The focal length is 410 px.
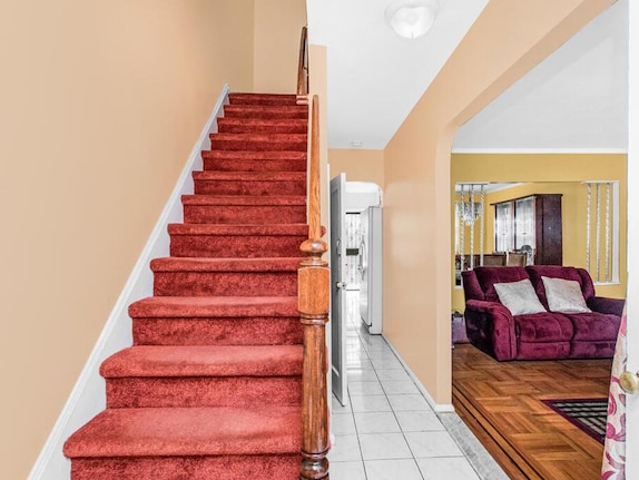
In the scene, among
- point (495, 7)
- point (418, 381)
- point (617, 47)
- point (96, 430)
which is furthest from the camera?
point (418, 381)

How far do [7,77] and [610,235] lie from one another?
6980 millimetres

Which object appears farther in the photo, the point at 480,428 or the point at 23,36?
the point at 480,428

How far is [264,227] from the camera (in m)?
2.65

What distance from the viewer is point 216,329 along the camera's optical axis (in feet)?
6.67

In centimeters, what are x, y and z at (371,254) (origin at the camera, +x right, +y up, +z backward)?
(76, -21, -596)

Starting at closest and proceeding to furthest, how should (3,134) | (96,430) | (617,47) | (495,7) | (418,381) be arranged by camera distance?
(3,134) → (96,430) → (495,7) → (617,47) → (418,381)

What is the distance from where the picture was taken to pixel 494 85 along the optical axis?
234cm

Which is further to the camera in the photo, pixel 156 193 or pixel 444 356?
pixel 444 356

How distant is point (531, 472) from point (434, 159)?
2.28m

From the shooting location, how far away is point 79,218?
1.67m

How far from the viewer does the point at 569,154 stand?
5787 mm

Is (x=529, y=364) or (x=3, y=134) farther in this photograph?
(x=529, y=364)

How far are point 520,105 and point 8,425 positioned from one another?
14.2ft

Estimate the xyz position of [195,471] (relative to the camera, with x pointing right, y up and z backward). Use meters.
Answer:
(-0.44, -0.83, -1.47)

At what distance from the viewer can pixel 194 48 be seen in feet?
10.5

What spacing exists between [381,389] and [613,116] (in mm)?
3707

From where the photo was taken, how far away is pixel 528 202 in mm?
6455

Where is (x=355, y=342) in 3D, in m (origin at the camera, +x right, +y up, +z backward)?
(0.50, -1.40, -5.56)

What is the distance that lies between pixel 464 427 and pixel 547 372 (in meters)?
1.74

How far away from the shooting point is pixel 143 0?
88.9 inches

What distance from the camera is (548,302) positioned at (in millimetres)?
4919

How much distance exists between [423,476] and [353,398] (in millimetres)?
1266
